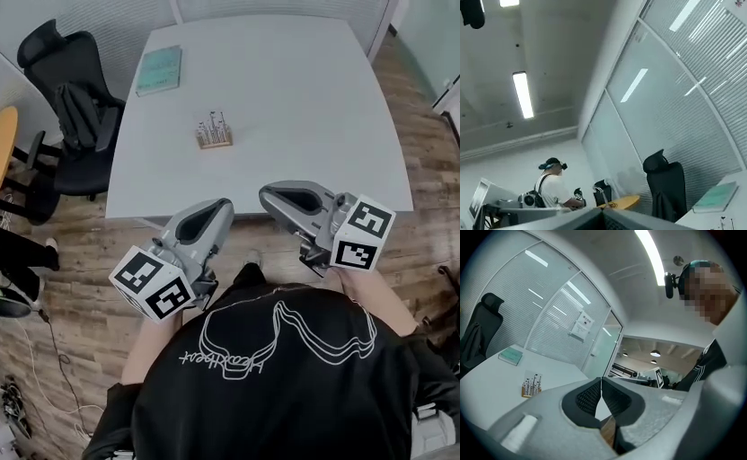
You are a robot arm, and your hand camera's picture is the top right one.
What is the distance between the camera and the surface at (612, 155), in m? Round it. 2.51 metres.
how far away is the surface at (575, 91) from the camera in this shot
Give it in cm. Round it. 373 centimetres.
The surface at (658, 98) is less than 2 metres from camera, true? Yes.
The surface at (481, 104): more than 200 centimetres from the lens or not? Yes.
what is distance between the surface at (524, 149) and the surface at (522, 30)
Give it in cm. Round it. 298 centimetres.
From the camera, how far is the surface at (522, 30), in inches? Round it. 83 inches.
